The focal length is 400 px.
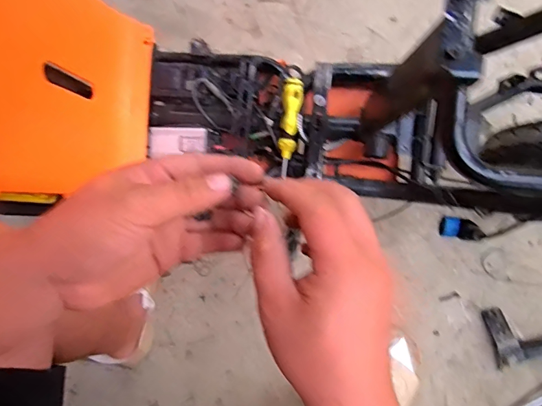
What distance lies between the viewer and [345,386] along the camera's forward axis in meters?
0.20

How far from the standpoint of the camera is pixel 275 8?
0.98m

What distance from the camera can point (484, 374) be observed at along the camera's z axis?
2.531ft

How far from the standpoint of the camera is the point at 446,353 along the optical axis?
78.8 cm

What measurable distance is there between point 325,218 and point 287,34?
2.801 feet

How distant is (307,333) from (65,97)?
19.70 inches

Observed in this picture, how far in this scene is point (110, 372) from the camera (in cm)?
78.9

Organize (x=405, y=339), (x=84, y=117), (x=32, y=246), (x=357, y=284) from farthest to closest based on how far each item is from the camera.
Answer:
1. (x=405, y=339)
2. (x=84, y=117)
3. (x=32, y=246)
4. (x=357, y=284)

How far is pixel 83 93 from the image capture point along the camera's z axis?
22.76 inches

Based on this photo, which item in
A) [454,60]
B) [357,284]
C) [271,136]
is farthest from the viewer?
[271,136]

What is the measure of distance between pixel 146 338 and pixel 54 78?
1.677 feet

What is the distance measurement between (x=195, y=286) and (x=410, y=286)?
462 millimetres

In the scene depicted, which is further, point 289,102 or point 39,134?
point 289,102

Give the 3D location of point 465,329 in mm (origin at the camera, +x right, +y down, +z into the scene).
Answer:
(397, 259, 792)

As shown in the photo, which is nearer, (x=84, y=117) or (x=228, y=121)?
(x=84, y=117)

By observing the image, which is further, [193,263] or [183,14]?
[183,14]

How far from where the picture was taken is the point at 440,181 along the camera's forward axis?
62.6cm

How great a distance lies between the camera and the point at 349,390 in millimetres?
206

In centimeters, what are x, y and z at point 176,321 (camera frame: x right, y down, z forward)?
(-19.4, 24.6, 81.3)

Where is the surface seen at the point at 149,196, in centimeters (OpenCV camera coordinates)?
(-7.1, -0.3, 23.5)

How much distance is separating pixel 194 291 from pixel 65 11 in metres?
0.54

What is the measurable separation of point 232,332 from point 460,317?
46.9 cm

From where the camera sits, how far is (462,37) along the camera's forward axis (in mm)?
285
